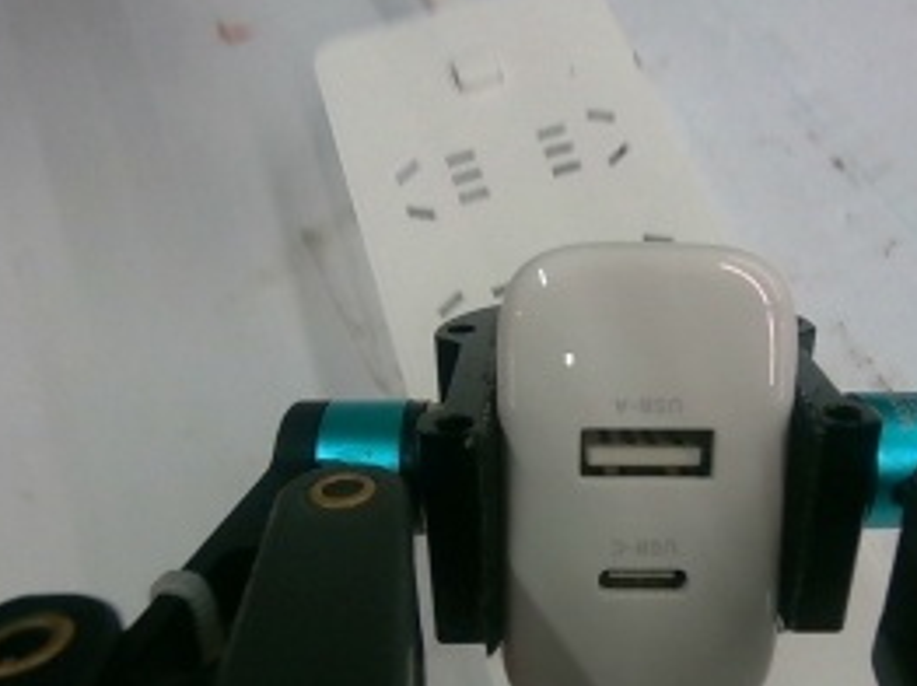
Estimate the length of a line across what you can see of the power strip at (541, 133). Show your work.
True span ≈ 8.8 cm
Edge pixels: (361, 230), (645, 78)
Span in pixels = √((645 - 361)² + (230 - 78)²) = 322 px
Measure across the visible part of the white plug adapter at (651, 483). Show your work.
True span ≈ 3.3 cm
Edge pixels: (509, 483), (782, 483)
Span in pixels = 782 - 509 = 273 px
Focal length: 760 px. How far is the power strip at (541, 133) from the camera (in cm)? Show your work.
Depth = focal length × true span / span in pixels = 760 × 8.8 / 322 = 20.8 cm
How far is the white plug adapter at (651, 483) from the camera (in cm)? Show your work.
Depth = focal length × true span / span in pixels = 760 × 3.3 / 273 = 9.2 cm
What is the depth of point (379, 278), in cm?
18.9
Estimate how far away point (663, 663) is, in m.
0.10
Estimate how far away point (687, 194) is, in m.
0.19
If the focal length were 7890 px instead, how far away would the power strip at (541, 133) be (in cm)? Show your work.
Depth = focal length × true span / span in pixels = 7890 × 8.8 / 322 = 215.6 cm
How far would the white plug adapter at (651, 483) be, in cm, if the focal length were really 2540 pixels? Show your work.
Depth = focal length × true span / span in pixels = 2540 × 3.3 / 273 = 30.7 cm
